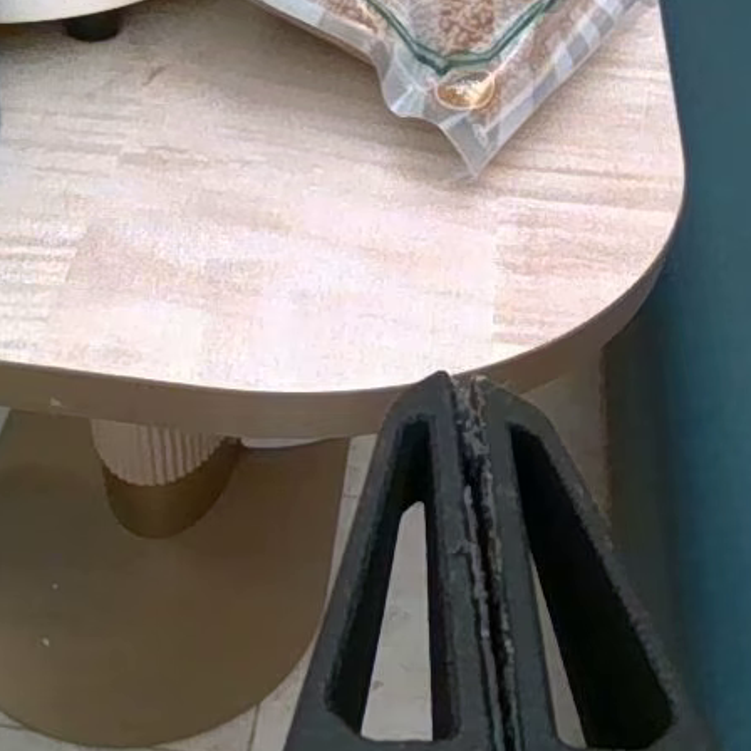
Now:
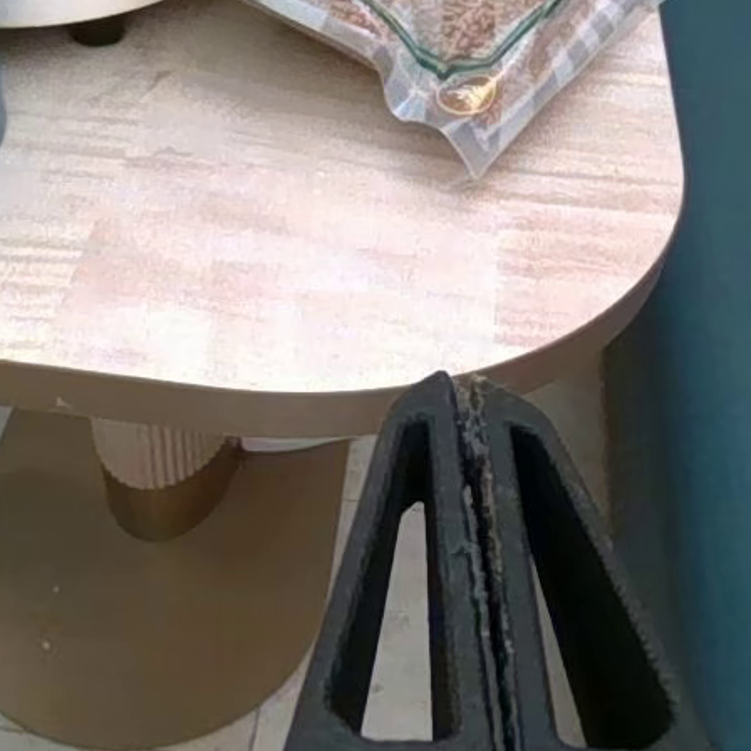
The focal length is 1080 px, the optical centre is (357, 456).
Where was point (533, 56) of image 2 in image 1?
[533, 50]
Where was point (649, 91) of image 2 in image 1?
[650, 86]
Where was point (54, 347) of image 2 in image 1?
[48, 347]
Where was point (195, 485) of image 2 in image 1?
[194, 482]
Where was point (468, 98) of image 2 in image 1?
[466, 93]
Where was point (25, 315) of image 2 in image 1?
[19, 314]
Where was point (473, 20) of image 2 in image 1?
[472, 15]
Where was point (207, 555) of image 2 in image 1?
[206, 552]
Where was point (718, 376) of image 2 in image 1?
[719, 372]
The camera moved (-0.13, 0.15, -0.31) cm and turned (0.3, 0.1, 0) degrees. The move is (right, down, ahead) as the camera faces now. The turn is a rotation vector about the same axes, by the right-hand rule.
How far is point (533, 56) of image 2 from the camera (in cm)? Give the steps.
In image 1: (533, 50)
Lens distortion: small
With the camera's turn undone = (533, 50) rotated by (-0.3, -0.1, 0) degrees = (531, 57)
Parallax in x = 531 − 533 = -2 px, too small to triangulate
Depth ≈ 38.2 cm
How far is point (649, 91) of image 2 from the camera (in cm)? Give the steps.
In image 1: (650, 86)
Lens distortion: small
With the camera's turn undone = (650, 86) rotated by (-0.3, -0.1, 0) degrees = (647, 92)
Parallax in x = 647 − 649 = -2 px, too small to triangulate
Depth ≈ 42.3 cm
